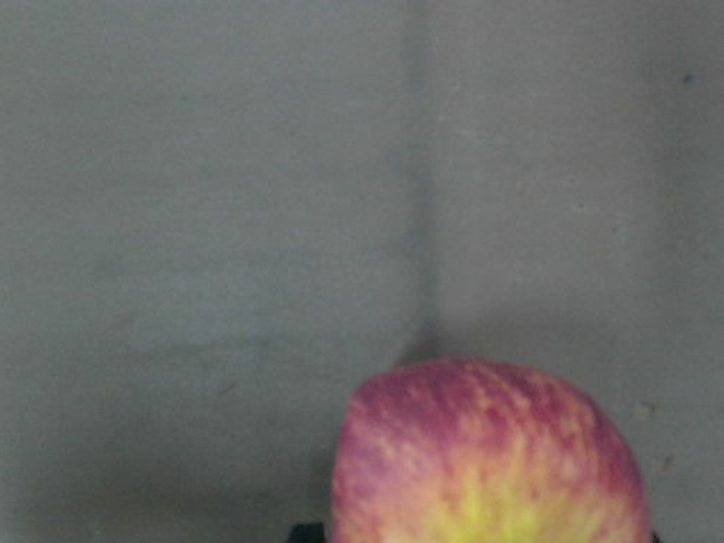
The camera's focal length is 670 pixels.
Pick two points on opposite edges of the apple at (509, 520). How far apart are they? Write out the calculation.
Actual span ≈ 5.2 cm
Opposite edges: (332, 520), (649, 520)
Apparent span = 649 - 332 = 317 px
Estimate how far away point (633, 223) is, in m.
0.15
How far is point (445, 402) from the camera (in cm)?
10.8
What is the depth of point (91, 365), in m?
0.16
